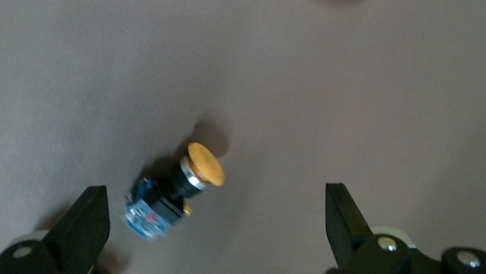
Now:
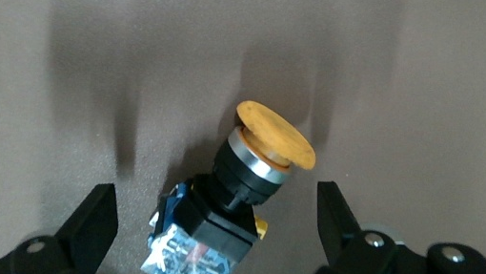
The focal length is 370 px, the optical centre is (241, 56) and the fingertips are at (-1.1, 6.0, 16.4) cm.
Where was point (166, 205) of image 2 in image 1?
[138, 189]
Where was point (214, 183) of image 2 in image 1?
[168, 183]
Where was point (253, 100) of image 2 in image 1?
[197, 142]
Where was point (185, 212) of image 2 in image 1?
[149, 195]
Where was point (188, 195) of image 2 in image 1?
[153, 187]
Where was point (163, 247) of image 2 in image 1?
[133, 211]
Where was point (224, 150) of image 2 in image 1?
[176, 167]
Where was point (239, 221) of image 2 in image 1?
[176, 204]
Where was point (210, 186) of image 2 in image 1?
[165, 184]
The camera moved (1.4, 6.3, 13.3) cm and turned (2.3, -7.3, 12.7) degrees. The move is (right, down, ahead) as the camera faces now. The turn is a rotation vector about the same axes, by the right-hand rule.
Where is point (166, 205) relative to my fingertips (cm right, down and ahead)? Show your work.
Same point in image 1: (138, 189)
Lens distortion: small
With the camera's turn undone = (138, 189) rotated by (-2.3, 7.3, -12.7) degrees = (219, 217)
Shift in x = 219 - 166 = 53 px
Pixels from centre = 219 - 241 = -22 px
Depth = (focal length * move right - pixels from centre * move ahead) / shift = (370 * 1.4 - (-22) * 13.3) / 53 = (518 - (-292.6)) / 53 = 810.6 / 53 = 15.3 cm
Right of the camera = (x - centre x) * depth / focal length = (166 - 241) * 15.3 / 370 = -3.1 cm
Down from the camera = (y - centre y) * depth / focal length = (205 - 56) * 15.3 / 370 = 6.2 cm
From the fingertips = (right, down, depth) - fingertips = (-3.1, 6.2, 15.3) - (-1.1, 6.0, 16.4) = (-2.0, 0.2, -1.1) cm
If I closed now, would that point be between the fingertips? maybe
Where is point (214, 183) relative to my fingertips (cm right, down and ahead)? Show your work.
Same point in image 1: (168, 183)
Lens distortion: small
With the camera's turn undone = (168, 183) rotated by (-2.3, 7.3, -12.7) degrees = (246, 206)
Shift in x = 246 - 214 = 32 px
Pixels from centre = 246 - 241 = 5 px
Depth = (focal length * move right - pixels from centre * move ahead) / shift = (370 * 1.4 - 5 * 13.3) / 32 = (518 - 66.5) / 32 = 451.5 / 32 = 14.1 cm
Right of the camera = (x - centre x) * depth / focal length = (214 - 241) * 14.1 / 370 = -1.0 cm
Down from the camera = (y - centre y) * depth / focal length = (183 - 56) * 14.1 / 370 = 4.8 cm
From the fingertips = (right, down, depth) - fingertips = (-1.0, 4.8, 14.1) - (-1.1, 6.0, 16.4) = (0.1, -1.2, -2.3) cm
If I closed now, would that point be between the fingertips? maybe
